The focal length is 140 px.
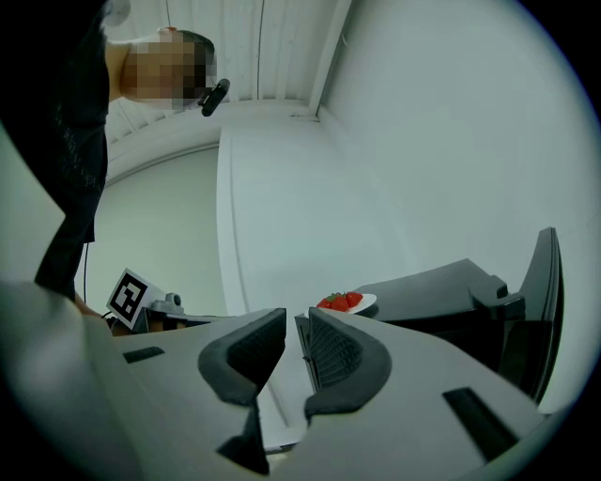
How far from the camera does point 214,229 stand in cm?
91.0

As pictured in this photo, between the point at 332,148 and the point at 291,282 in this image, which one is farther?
the point at 332,148

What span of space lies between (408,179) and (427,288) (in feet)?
2.373

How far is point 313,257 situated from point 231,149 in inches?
42.33

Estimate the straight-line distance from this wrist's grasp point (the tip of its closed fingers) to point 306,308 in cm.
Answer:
64.6

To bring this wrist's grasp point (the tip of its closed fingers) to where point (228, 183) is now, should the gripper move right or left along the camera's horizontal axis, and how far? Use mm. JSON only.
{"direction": "left", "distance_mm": 484}

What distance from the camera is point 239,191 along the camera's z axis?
0.858m

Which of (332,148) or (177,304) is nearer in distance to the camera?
(177,304)

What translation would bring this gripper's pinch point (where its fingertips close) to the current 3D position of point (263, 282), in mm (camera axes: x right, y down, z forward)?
(-186, 163, 588)

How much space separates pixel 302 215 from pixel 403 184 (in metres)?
0.633

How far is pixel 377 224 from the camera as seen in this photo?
35.31 inches

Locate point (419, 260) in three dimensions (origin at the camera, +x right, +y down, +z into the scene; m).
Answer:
(0.673, 0.118, 0.669)

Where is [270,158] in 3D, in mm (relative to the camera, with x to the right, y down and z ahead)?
(-233, -629, 995)

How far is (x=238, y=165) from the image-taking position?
3.061ft

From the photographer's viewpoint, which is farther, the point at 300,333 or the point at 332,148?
the point at 332,148

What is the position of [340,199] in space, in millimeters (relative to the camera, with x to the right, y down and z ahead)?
(271, -278, 942)

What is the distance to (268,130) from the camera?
1130 mm

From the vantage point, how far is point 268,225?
0.803m

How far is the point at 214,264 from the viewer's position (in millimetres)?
835

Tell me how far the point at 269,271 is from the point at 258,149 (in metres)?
0.963

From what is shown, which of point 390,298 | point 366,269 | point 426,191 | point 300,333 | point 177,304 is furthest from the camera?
point 366,269

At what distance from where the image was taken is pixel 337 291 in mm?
727

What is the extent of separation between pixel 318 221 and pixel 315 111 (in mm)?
1393

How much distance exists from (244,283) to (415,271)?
956mm

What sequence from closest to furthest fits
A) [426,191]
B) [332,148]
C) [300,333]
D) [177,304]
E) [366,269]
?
[177,304], [300,333], [426,191], [366,269], [332,148]

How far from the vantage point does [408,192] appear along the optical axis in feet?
2.228

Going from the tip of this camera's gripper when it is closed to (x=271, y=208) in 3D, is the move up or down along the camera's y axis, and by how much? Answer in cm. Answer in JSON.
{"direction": "up", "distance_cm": 24.8}
